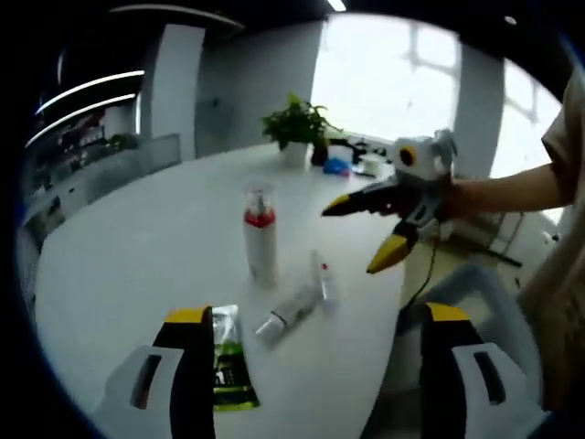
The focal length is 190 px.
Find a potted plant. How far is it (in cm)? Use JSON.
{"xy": [297, 123], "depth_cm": 86.6}
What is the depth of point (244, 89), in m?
2.164
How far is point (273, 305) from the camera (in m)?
0.278
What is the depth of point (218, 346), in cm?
19.8
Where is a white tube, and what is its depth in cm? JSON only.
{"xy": [287, 312], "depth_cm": 24.2}
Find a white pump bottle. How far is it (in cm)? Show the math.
Position in the image: (260, 240)
Edge pixels: (244, 238), (275, 237)
Size in pixels = sqrt((275 - 244)^2 + (238 - 237)^2) = 31 px
Actual size: about 4.5 cm
Depth = focal length * actual size / size in pixels = 190 * 4.5 / 31 = 27.6 cm
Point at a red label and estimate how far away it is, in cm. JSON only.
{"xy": [323, 268], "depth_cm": 32.4}
